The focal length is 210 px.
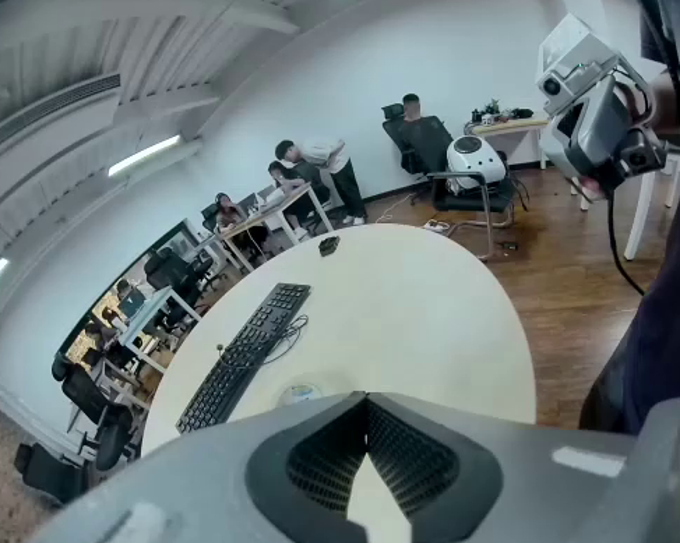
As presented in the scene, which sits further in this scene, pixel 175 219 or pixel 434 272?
pixel 175 219

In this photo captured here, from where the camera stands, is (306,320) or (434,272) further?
(306,320)

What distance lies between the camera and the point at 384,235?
0.59m

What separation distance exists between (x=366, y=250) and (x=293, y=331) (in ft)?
0.93

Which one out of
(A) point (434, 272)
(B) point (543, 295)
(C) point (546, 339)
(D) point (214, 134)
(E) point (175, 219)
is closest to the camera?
(A) point (434, 272)

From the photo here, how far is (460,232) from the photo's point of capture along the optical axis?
1.67 m

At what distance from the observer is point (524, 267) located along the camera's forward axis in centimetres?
106.9

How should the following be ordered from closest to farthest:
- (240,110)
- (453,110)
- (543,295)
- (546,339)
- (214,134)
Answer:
1. (546,339)
2. (543,295)
3. (453,110)
4. (240,110)
5. (214,134)

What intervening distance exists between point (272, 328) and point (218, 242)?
338.5cm

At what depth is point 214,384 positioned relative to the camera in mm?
376

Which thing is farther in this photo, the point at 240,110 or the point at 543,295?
the point at 240,110

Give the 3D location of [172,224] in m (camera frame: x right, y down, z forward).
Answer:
(-3.353, -1.002, 3.684)

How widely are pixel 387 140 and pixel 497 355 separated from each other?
2.98 metres

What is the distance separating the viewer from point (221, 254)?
159.53 inches

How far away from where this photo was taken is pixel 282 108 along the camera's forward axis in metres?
2.63

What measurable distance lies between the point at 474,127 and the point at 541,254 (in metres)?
1.34

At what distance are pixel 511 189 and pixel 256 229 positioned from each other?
294.5 centimetres

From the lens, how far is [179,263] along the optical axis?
2.84 meters

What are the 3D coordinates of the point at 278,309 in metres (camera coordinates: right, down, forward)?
(-0.148, 0.089, 0.495)

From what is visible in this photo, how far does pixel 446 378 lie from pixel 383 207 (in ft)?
9.44

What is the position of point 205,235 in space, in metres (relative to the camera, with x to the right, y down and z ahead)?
(-2.741, -0.776, 4.004)

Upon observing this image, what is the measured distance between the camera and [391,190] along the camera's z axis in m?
2.93

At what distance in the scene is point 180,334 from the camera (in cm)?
282.7
